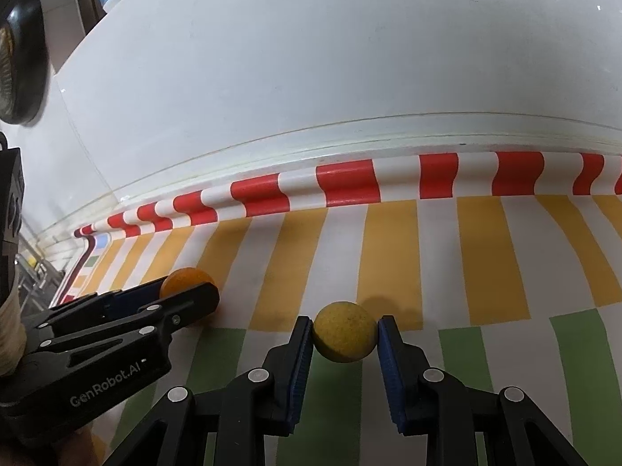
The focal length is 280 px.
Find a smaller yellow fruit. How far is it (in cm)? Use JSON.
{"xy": [345, 337], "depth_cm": 10.5}
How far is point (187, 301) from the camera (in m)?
0.130
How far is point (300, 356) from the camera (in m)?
0.086
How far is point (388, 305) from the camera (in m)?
0.152
